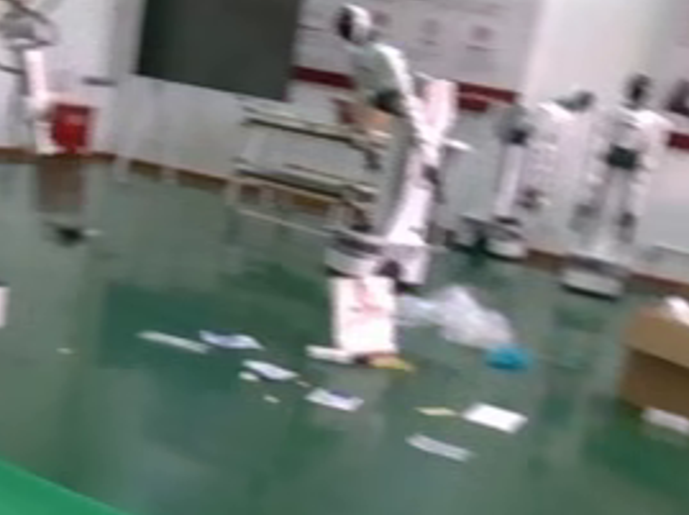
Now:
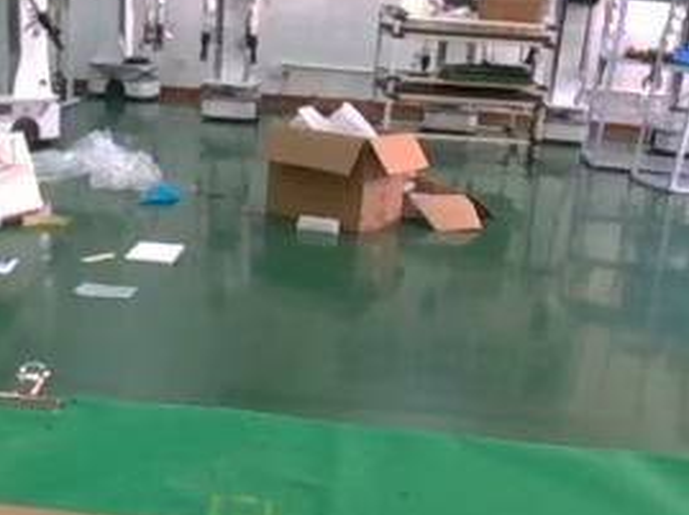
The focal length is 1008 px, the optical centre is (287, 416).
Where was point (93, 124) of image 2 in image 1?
[454, 275]
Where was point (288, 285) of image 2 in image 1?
[623, 478]
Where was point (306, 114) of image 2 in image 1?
[676, 305]
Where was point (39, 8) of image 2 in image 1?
[428, 163]
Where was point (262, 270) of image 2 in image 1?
[595, 453]
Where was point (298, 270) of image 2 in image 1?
[635, 462]
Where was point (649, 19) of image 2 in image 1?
out of view
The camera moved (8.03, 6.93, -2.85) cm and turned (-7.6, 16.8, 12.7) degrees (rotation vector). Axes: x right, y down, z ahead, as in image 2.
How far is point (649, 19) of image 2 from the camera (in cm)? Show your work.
Same point in image 1: out of view, so can't triangulate
Depth ≈ 540.4 cm
